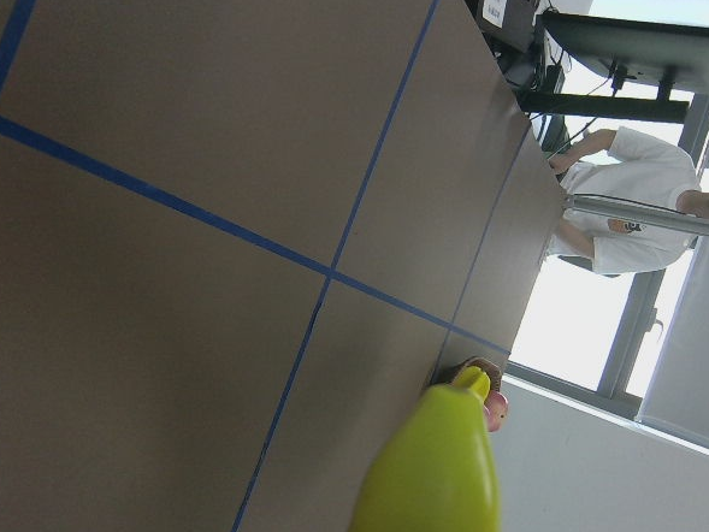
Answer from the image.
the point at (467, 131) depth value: 84 cm
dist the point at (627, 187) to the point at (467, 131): 148 cm
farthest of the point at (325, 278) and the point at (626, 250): The point at (626, 250)
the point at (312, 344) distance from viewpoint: 67 cm
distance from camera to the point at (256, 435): 62 cm
